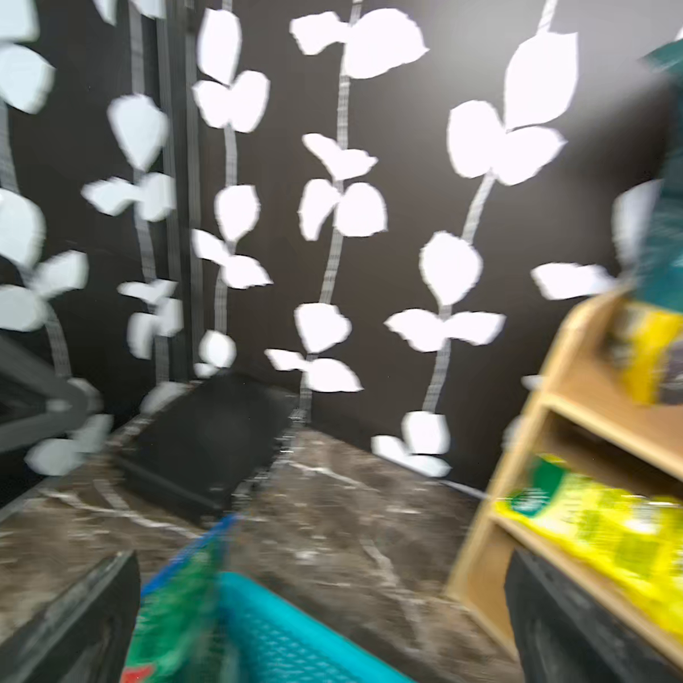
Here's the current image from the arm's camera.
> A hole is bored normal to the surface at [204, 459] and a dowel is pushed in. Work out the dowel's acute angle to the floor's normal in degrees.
2°
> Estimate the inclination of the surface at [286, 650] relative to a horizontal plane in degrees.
77°
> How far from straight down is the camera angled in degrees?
64°
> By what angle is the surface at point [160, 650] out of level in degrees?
63°
